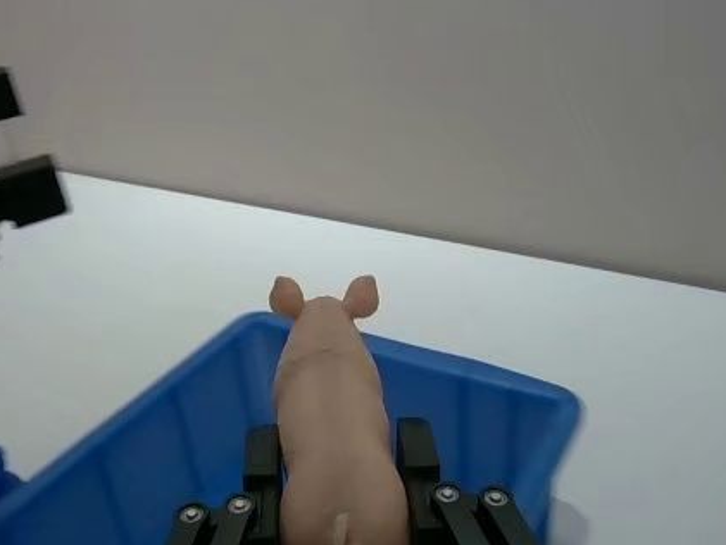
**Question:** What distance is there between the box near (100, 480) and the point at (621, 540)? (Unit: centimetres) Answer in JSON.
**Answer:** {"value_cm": 23.4}

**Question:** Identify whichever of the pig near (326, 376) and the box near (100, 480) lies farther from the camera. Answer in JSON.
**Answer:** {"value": "box"}

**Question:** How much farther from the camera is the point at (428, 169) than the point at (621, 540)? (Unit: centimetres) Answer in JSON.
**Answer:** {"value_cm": 26.8}

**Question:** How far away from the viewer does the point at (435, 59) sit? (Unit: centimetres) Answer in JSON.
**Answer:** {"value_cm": 53.5}

